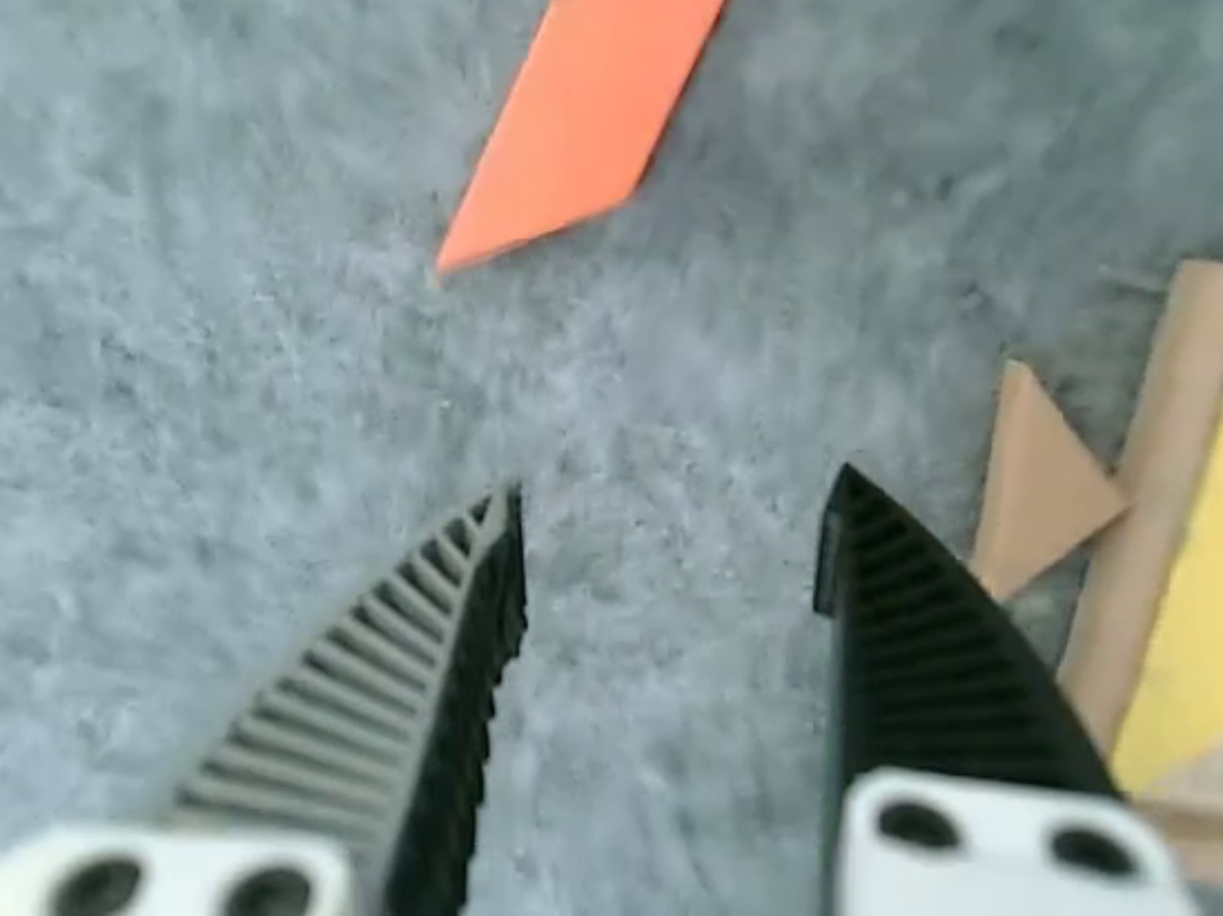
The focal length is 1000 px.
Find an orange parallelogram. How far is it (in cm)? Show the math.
Pixel: (593, 94)
Endpoints: (525, 62), (665, 130)
Size in pixels = √((665 - 525)² + (130 - 62)²) = 156 px
Physical size ≈ 2.5 cm
Distance from the camera = focal length × physical size / size in pixels = 1000 × 2.5 / 156 = 16.0 cm
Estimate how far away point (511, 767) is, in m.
0.199
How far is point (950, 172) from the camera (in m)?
0.169
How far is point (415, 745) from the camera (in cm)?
8.6
